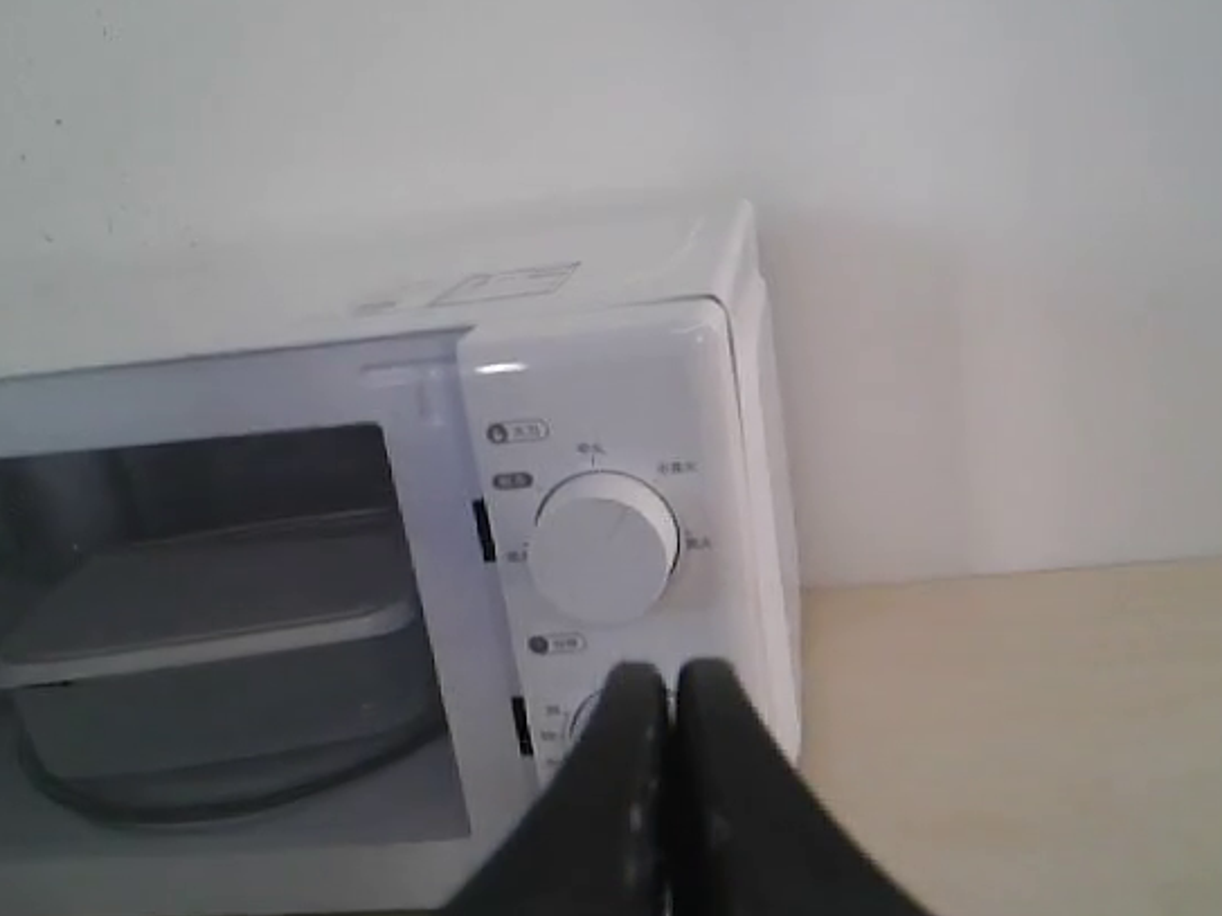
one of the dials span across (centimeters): 4.4
